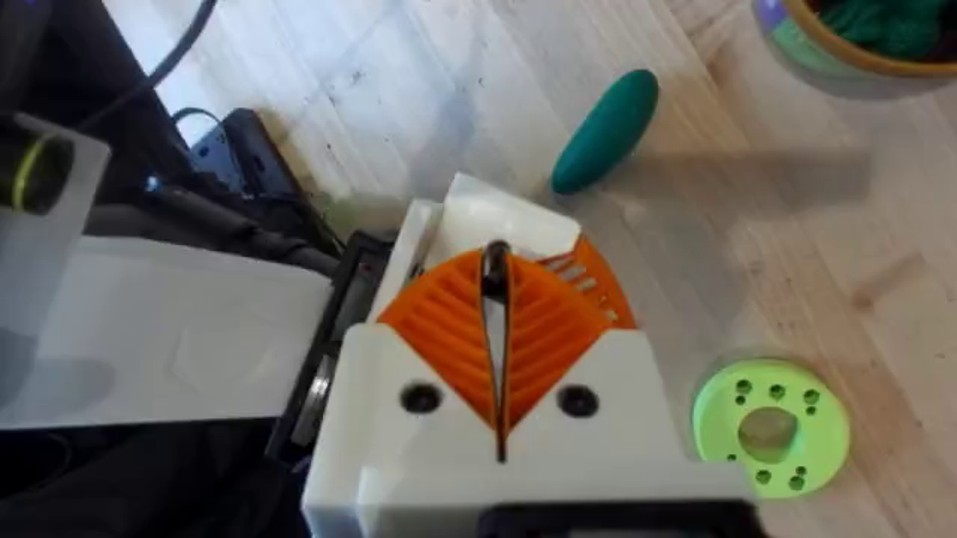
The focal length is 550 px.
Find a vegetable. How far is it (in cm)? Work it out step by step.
Pixel: (606, 129)
Edges: (566, 193), (653, 71)
Size in the image = √((653 - 566)² + (193 - 71)²) = 150 px
Physical size ≈ 8.8 cm
Depth = focal length · physical size / size in the image = 550 · 8.8 / 150 = 32.3 cm
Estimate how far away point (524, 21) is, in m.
0.360
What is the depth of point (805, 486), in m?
0.337
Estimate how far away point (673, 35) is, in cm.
33.6
